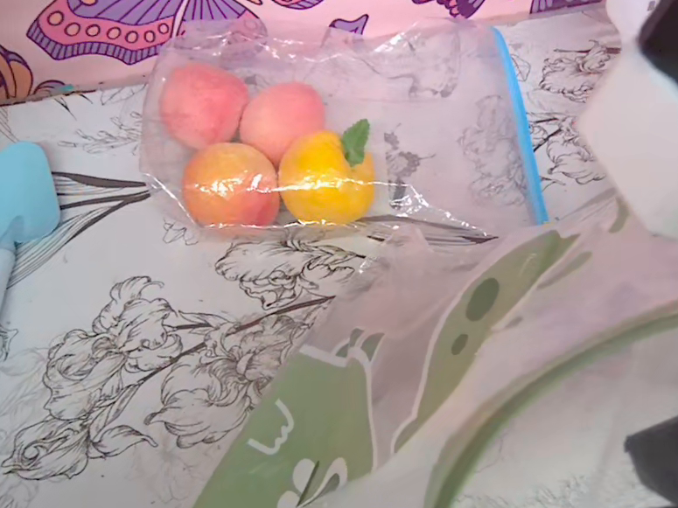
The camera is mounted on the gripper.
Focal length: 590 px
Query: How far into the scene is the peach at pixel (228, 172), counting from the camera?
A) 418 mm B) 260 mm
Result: A) 418 mm
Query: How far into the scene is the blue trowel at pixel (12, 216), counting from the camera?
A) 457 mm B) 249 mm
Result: A) 457 mm
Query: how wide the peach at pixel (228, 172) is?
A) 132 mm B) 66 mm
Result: B) 66 mm
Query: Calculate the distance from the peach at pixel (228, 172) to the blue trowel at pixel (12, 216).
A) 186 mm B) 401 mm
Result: A) 186 mm
